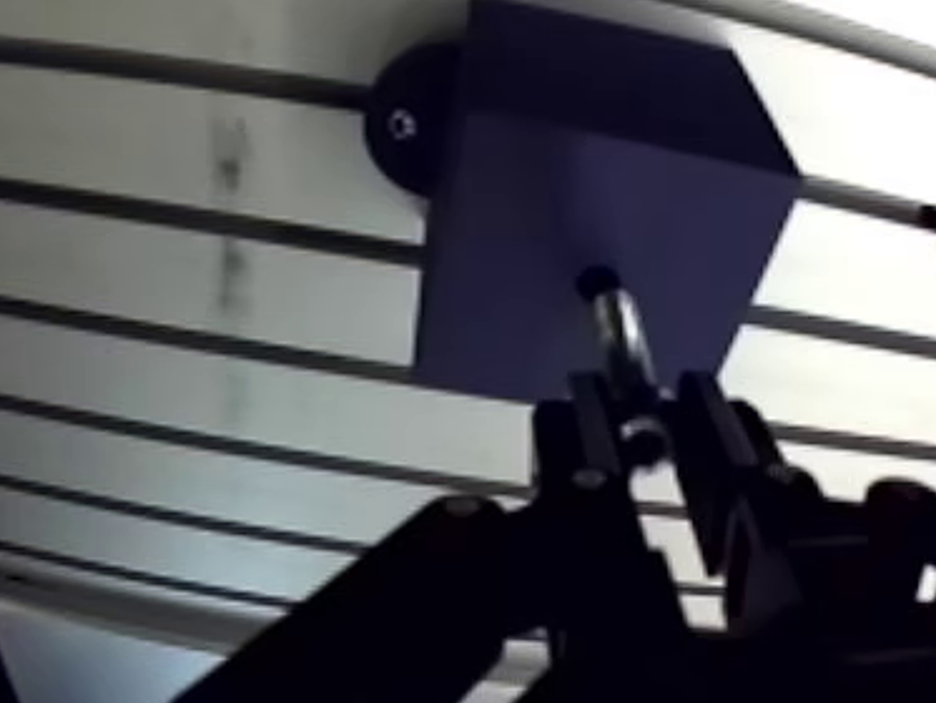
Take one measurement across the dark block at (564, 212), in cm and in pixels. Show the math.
True size: about 7.6 cm
Opposite edges: (437, 187), (769, 254)
Size in the image = sqrt((769 - 437)^2 + (254 - 187)^2) = 339 px
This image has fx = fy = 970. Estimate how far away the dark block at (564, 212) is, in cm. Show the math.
Depth = focal length * true size / size in the image = 970 * 7.6 / 339 = 21.7 cm
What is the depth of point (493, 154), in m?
0.20
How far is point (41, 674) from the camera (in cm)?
45.3
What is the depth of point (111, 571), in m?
0.41
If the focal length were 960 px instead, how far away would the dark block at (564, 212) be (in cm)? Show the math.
Depth = focal length * true size / size in the image = 960 * 7.6 / 339 = 21.5 cm
